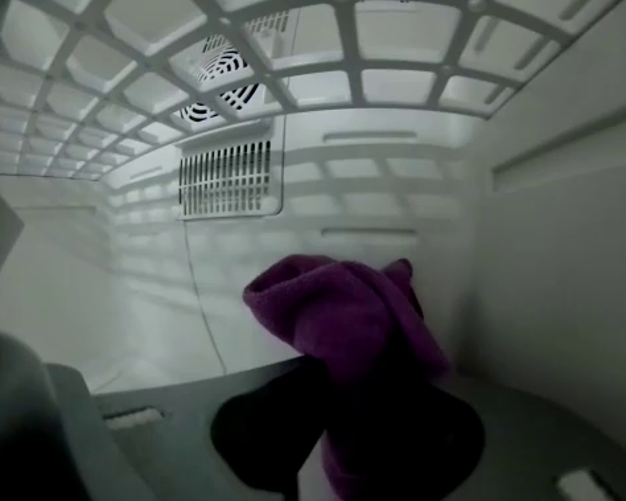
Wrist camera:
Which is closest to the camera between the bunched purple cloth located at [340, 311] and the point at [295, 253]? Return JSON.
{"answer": "bunched purple cloth located at [340, 311]"}

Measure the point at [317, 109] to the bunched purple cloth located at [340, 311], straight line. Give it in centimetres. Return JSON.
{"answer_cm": 10}

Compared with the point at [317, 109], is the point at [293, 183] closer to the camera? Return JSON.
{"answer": false}

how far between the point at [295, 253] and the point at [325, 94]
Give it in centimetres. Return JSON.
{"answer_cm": 11}

